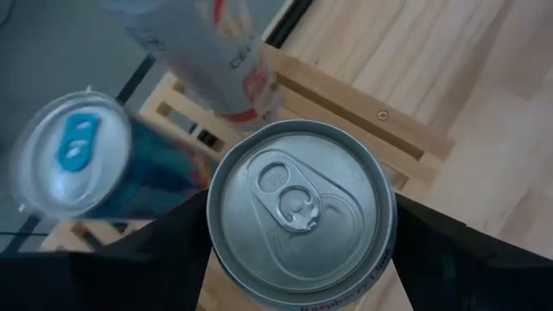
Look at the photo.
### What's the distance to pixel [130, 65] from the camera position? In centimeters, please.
Estimated at 146 centimeters.

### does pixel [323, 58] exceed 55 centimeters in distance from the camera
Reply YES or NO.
NO

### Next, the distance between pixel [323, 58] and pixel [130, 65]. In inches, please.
That's roughly 54 inches.

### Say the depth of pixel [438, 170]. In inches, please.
I'd estimate 8 inches.

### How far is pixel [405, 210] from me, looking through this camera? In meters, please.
I'd estimate 0.09 meters.

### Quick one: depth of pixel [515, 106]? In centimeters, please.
Somewhere near 36 centimeters.

